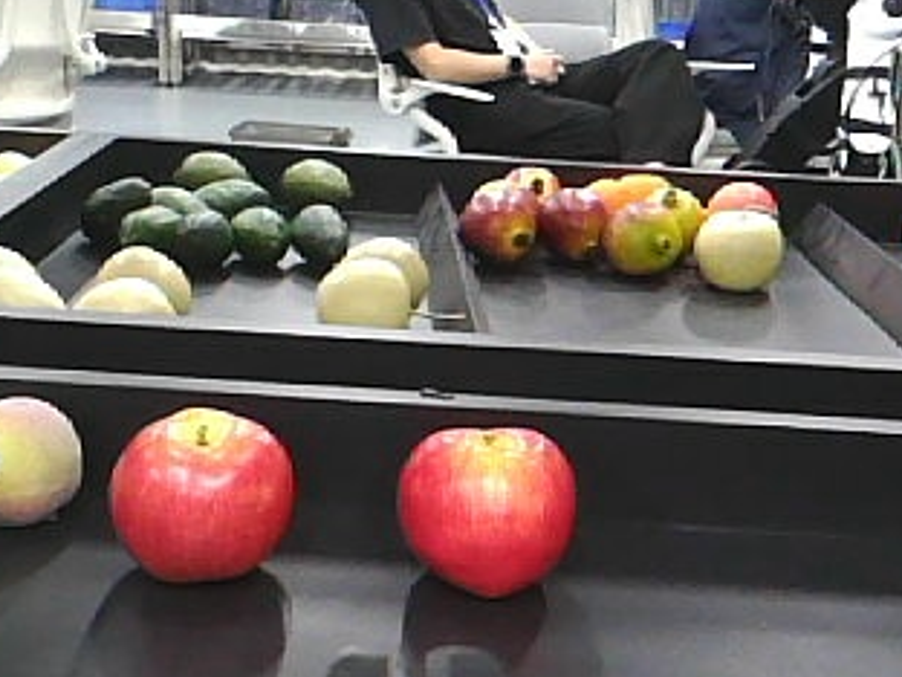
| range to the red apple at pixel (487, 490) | 74.8 centimeters. |
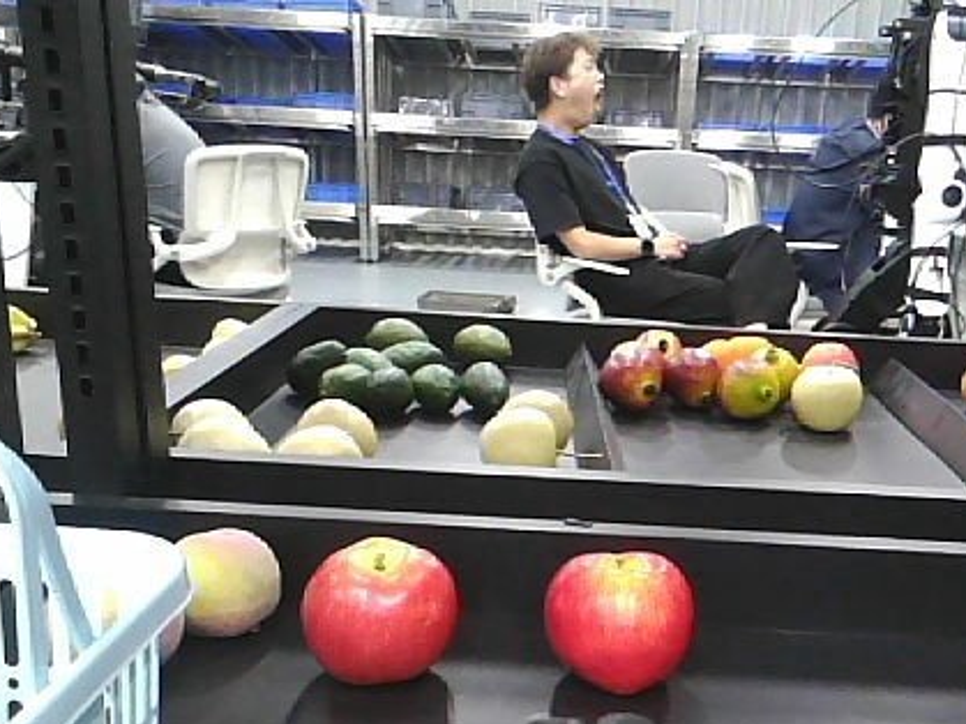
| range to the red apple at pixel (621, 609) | 70.8 centimeters. |
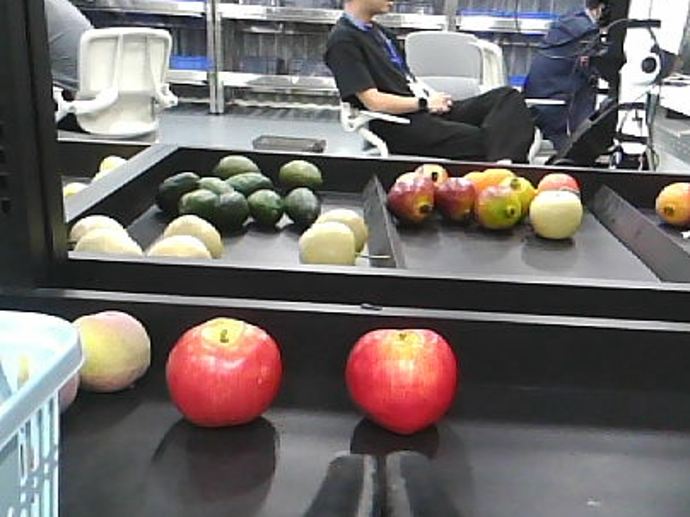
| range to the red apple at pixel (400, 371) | 71.1 centimeters. |
